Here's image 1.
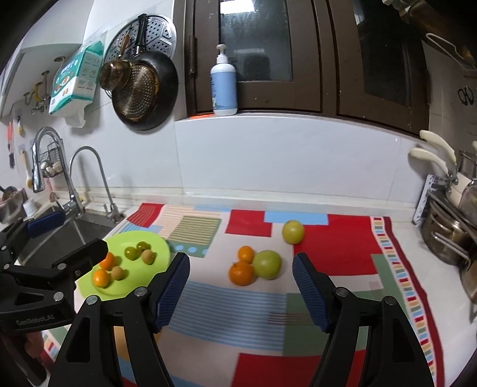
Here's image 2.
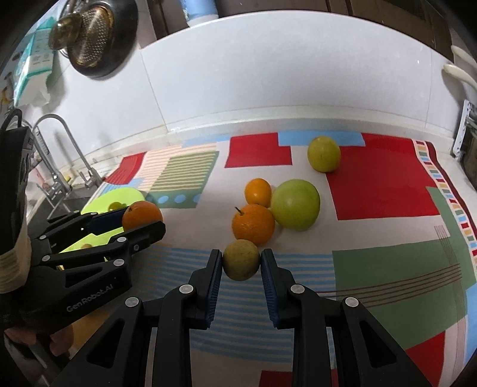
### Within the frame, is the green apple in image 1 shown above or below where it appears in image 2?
below

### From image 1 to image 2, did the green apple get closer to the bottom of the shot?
no

